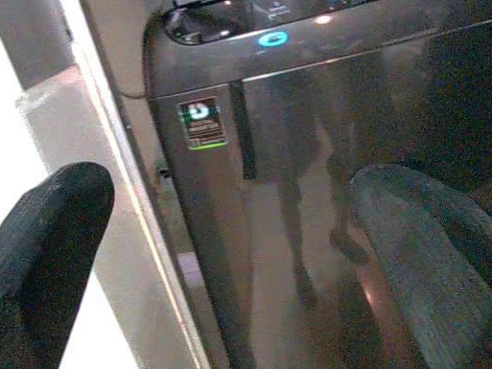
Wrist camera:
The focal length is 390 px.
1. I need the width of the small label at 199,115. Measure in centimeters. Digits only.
4.1
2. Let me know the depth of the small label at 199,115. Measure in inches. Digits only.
16.7
